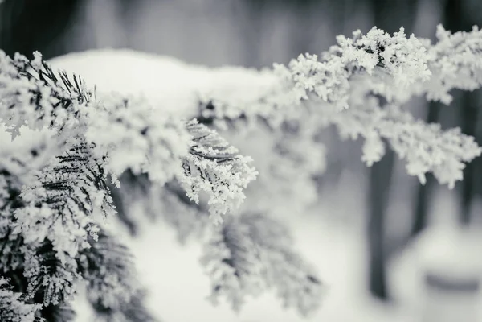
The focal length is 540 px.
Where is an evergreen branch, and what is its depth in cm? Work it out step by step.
Pixel: (259, 265)
Edge pixels: (210, 241), (323, 294)
Apparent span = √((323 - 210)² + (294 - 241)²) = 125 px
Real span ≈ 7.9 cm
Depth = focal length · real span / apparent span = 540 · 7.9 / 125 = 34.1 cm
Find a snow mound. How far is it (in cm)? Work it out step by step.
Pixel: (163, 78)
Edge pixels: (49, 62), (267, 89)
Apparent span = √((267 - 49)² + (89 - 62)²) = 220 px
Real span ≈ 14.1 cm
Depth = focal length · real span / apparent span = 540 · 14.1 / 220 = 34.6 cm
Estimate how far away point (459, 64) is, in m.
0.31
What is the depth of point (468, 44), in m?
0.30
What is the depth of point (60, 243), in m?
0.25
